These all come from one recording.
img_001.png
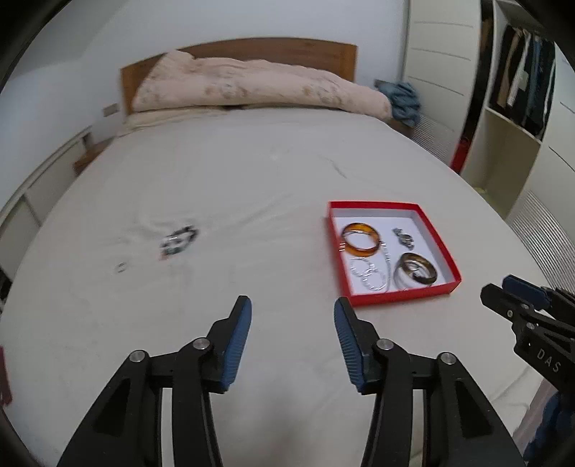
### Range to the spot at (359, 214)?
16.8 inches

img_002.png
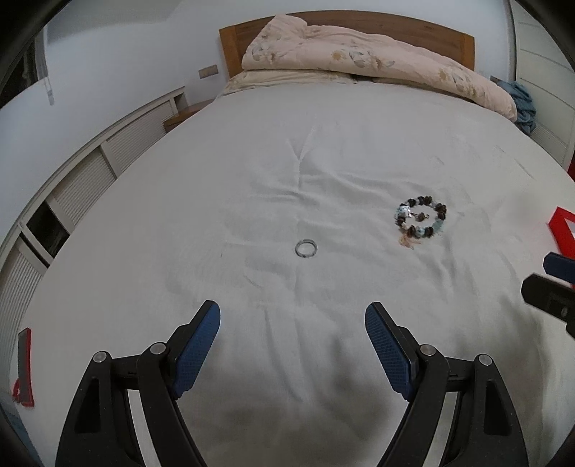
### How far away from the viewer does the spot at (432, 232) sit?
7.7 inches

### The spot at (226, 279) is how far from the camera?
7.7 inches

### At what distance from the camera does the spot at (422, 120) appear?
17.1 inches

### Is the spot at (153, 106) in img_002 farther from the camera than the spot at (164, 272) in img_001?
Yes

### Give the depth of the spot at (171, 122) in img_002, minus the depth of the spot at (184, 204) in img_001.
31.2 inches

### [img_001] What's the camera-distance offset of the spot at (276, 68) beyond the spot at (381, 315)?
32.6 inches

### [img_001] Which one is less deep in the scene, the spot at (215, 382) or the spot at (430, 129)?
The spot at (215, 382)

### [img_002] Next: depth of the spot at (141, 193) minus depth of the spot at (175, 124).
-35.2 inches

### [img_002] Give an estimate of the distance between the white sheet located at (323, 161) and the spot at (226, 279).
8.7 inches

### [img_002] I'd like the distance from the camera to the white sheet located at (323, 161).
12.2 inches

